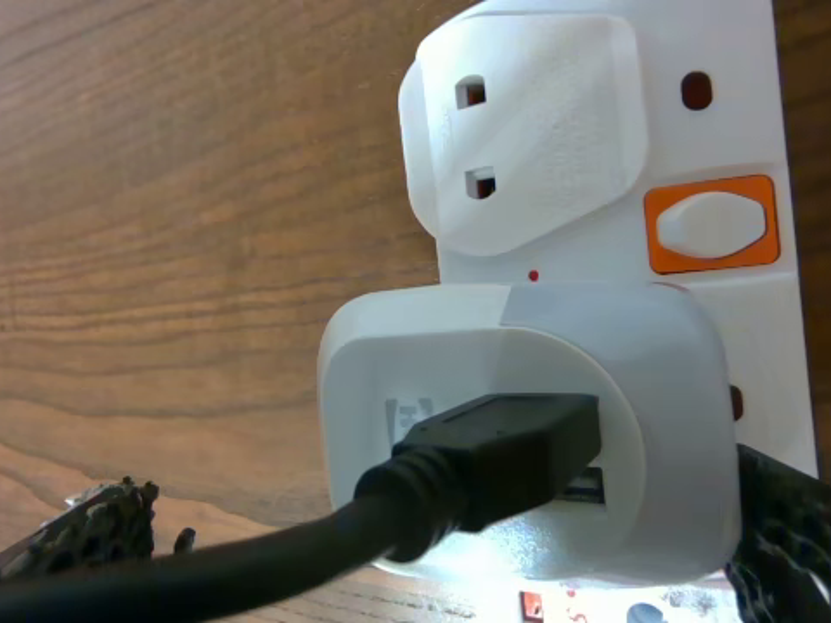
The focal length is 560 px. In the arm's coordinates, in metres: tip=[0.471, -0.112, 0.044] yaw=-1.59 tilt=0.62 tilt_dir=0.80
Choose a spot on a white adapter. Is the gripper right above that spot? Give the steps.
White adapter: pixel (435, 346)
Where the gripper would land: (507, 442)
Offset right in the picture ≈ 0.008 m (measured in the arm's xy plane; from this camera angle, the point appears left of the landing spot)
Offset up in the picture ≈ 0.029 m
Picture right, in the arm's axes = (cos(yaw), sin(yaw)) = (cos(-1.59), sin(-1.59)) = (-0.019, -1.000)
Picture up, in the arm's axes = (-sin(yaw), cos(yaw)) = (1.000, -0.019)
Move = offset right × picture right + offset up × picture up = 0.008 × (-0.019, -1.000) + 0.029 × (1.000, -0.019) = (0.029, -0.009) m
New position = tip + move = (0.471, -0.112) + (0.029, -0.009) = (0.500, -0.121) m
Distance to move = √(0.029² + (-0.009)²) = 0.030 m
Lined up (within 0.02 m)? 0.030 ≥ 0.02, so no
